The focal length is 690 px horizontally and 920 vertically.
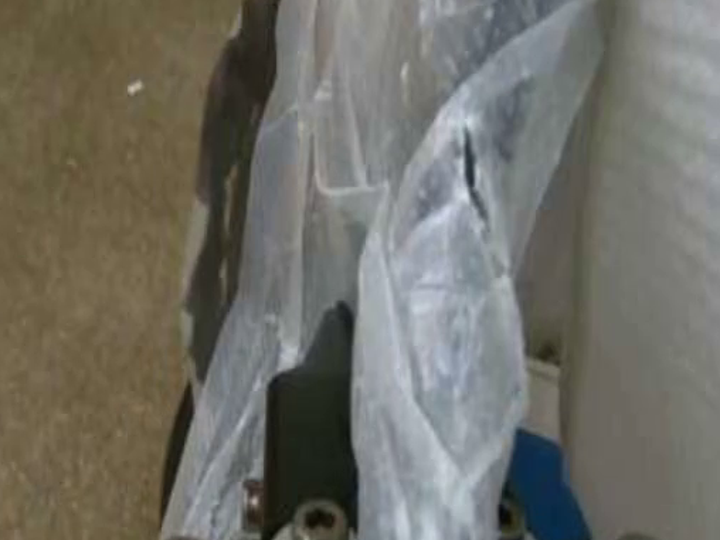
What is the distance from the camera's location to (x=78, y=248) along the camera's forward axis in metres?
0.386

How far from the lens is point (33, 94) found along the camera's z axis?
1.382 ft

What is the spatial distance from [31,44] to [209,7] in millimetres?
130

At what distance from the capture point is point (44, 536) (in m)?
0.311

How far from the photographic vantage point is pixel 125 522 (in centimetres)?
32.9

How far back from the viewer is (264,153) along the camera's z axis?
168mm

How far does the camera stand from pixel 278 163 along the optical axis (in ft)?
0.534

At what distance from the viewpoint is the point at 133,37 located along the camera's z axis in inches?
18.64

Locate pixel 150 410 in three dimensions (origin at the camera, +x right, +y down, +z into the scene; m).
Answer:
(-0.112, 0.056, 0.360)

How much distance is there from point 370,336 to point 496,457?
0.023 metres

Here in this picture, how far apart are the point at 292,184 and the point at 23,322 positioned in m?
0.257

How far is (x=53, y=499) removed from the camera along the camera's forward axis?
0.319 m

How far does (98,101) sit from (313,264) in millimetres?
339

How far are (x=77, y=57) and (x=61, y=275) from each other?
13.0 centimetres

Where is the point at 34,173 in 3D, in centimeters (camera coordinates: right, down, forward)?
(-19.1, -4.3, 39.6)

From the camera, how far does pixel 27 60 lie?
43.0 centimetres

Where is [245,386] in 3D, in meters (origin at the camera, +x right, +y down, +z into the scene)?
(-0.026, 0.020, 0.155)
